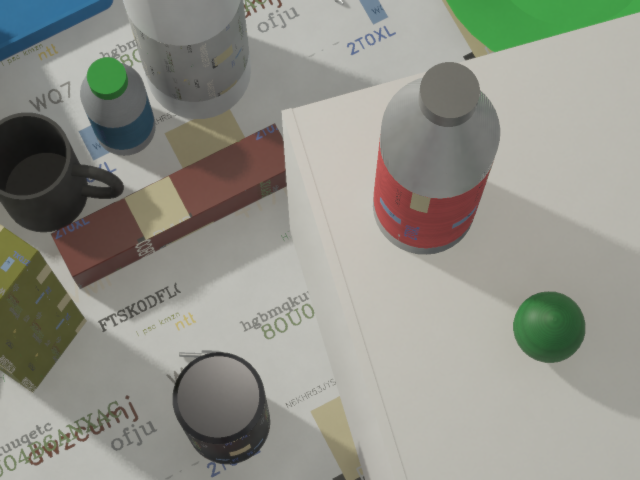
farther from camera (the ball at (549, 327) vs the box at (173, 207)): the box
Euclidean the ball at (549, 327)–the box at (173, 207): 0.407 m
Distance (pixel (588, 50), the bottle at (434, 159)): 0.230 m
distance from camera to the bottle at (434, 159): 0.781 m
